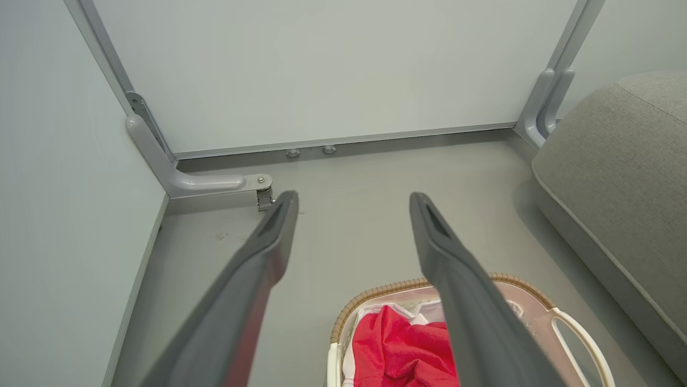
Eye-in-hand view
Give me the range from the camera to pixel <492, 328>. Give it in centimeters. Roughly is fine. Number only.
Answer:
6
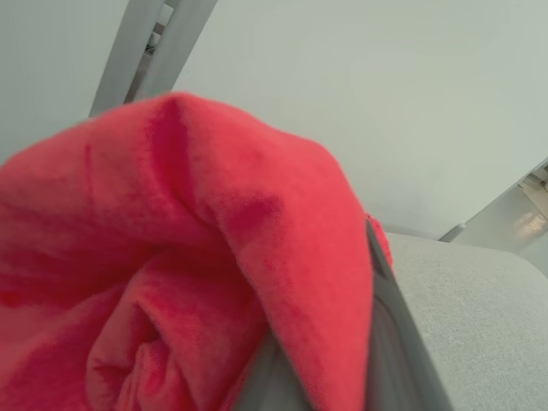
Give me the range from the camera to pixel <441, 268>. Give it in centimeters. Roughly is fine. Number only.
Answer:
47
